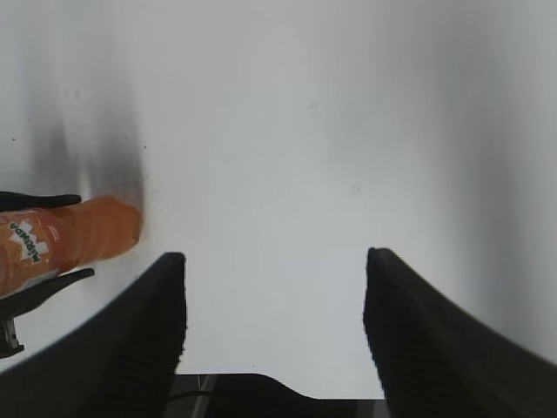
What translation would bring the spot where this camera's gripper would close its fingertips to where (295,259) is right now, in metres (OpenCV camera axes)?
(0.015, 0.038, 0.282)

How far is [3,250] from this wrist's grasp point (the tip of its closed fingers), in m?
0.240

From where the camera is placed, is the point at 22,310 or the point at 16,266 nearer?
the point at 16,266

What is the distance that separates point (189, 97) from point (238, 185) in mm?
99

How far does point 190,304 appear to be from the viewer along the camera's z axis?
1.440 feet

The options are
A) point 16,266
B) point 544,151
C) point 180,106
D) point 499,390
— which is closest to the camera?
point 499,390

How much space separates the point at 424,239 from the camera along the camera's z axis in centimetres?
36.7

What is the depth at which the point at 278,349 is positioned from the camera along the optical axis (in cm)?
41.7

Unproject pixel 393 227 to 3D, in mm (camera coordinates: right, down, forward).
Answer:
(99, 30, 373)

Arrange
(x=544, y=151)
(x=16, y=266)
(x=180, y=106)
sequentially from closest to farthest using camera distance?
(x=16, y=266)
(x=544, y=151)
(x=180, y=106)

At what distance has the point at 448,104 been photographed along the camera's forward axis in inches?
13.81

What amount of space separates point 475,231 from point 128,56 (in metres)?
0.363

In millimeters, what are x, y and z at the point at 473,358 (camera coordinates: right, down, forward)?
(31, 27, 70)

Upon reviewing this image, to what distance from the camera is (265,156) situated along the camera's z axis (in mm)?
400

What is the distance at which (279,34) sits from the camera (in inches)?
15.12

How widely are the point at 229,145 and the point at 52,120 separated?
20.5 cm

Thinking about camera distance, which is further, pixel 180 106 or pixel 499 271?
pixel 180 106

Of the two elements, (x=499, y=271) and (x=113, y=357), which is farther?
(x=499, y=271)

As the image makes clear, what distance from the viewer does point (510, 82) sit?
0.337 m

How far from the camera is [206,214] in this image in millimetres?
423

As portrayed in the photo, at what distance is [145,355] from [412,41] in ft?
1.108

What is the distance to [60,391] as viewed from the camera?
0.202 feet

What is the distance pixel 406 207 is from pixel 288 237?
11.1cm

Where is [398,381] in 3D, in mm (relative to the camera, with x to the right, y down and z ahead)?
(26, 41, 94)

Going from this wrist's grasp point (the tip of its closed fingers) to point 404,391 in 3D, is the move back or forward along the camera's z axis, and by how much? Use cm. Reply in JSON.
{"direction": "back", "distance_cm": 3.1}

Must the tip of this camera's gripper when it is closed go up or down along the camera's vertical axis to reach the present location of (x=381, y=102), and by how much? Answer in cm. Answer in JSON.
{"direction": "up", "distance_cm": 10.3}

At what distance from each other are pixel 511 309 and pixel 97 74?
0.444 m
